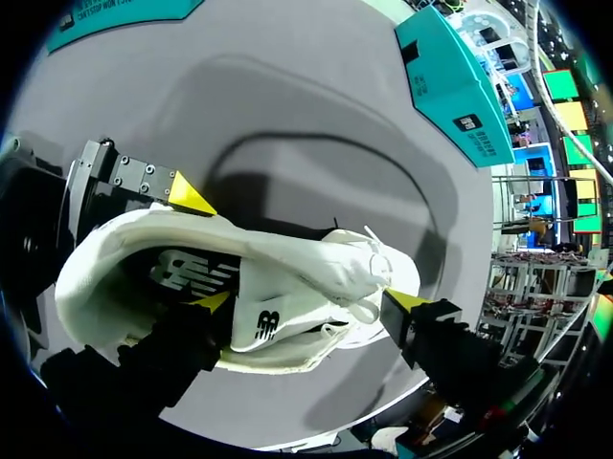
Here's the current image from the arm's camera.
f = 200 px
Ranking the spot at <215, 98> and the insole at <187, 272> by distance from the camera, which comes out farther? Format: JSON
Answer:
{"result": "spot at <215, 98>"}
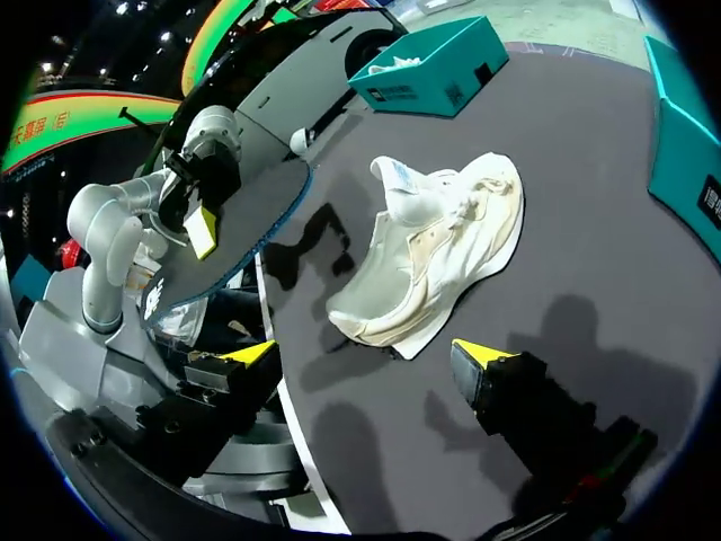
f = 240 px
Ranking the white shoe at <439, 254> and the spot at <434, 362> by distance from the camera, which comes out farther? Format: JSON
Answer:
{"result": "spot at <434, 362>"}
